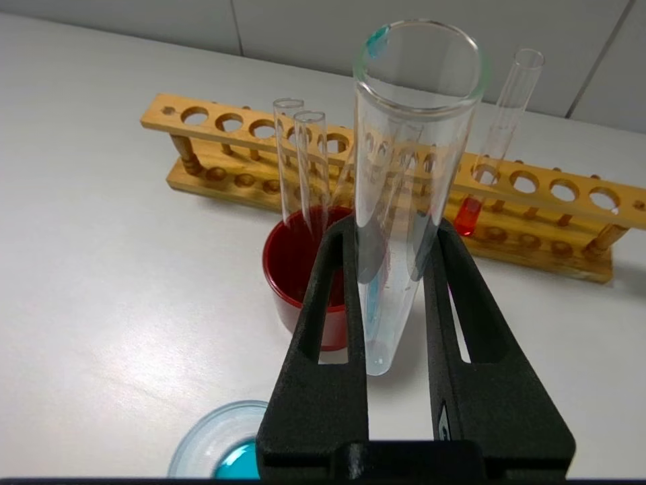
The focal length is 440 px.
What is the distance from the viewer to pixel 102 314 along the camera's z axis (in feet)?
1.188

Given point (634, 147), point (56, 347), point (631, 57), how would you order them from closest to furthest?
point (56, 347) < point (631, 57) < point (634, 147)

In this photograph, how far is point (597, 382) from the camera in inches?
12.53

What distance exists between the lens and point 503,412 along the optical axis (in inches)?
3.12

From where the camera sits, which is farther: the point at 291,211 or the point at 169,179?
the point at 169,179

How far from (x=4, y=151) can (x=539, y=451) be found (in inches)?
21.73

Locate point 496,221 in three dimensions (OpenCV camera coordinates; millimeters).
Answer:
(157, -19, 387)

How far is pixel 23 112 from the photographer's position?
0.504m

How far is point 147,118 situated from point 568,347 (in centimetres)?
38.6

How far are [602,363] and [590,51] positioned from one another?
305 mm

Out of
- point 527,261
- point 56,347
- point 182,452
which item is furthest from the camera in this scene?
point 527,261

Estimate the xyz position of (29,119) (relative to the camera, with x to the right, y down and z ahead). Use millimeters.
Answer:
(-318, -133, 497)

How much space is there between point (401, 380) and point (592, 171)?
308 mm

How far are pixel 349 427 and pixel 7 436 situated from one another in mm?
334

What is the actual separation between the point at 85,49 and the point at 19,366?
415 millimetres

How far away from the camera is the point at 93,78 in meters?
0.538

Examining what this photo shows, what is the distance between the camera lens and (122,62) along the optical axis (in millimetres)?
555

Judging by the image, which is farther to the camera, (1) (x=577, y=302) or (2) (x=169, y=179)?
(2) (x=169, y=179)

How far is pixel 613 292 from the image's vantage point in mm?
361

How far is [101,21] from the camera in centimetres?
58.6

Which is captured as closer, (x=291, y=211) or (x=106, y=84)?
(x=291, y=211)

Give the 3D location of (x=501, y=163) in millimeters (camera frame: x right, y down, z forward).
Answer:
(128, -57, 305)

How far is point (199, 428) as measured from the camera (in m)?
0.274
